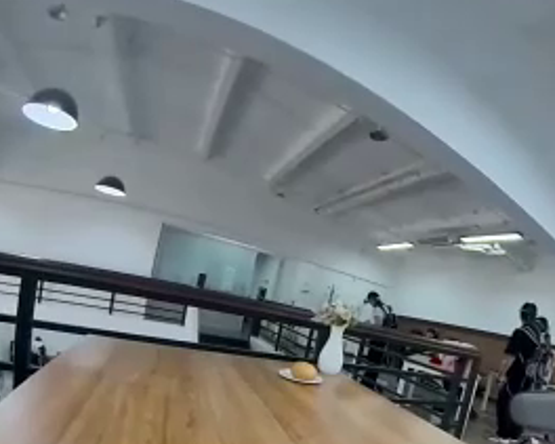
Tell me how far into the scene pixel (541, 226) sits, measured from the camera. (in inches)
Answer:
83.5 in
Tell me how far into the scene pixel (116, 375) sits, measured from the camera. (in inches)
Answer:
28.6 in
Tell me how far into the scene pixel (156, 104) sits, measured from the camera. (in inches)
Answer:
209.5 in
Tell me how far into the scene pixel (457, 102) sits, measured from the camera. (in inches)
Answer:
78.1 in
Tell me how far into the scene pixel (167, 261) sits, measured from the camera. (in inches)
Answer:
250.8 in
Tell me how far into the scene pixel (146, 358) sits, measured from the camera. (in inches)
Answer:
36.9 in
